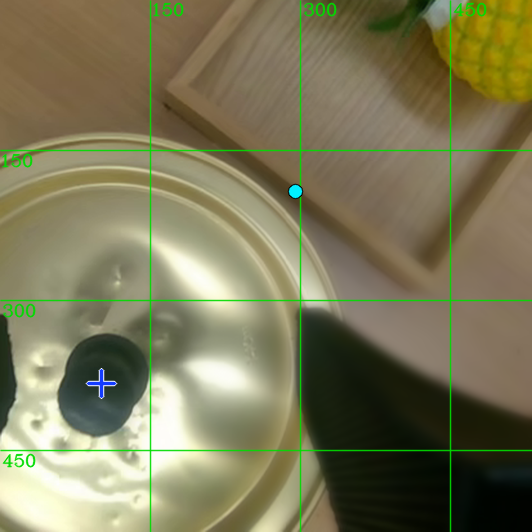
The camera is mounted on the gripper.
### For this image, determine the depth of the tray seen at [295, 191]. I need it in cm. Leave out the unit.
23.7

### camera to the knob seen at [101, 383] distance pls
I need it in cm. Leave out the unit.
14.5

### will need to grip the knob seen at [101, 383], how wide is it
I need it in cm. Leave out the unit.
2.4

